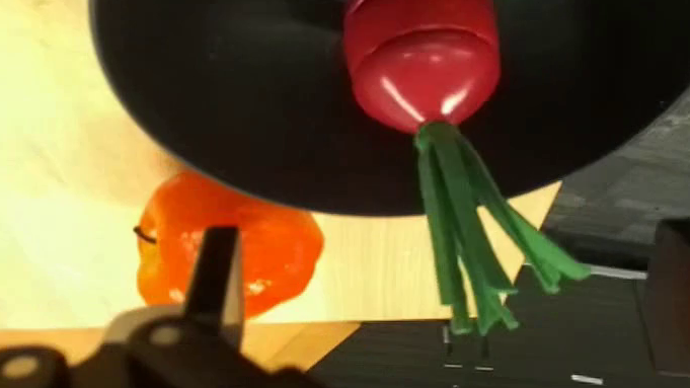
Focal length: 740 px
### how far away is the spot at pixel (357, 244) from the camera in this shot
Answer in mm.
424 mm

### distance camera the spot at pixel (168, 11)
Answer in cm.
24.4 cm

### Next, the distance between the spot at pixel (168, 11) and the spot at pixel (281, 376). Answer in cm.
17.9 cm

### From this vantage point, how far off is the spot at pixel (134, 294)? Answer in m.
0.485 m

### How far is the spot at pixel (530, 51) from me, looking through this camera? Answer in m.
0.280 m

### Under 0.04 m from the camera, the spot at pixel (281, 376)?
nope

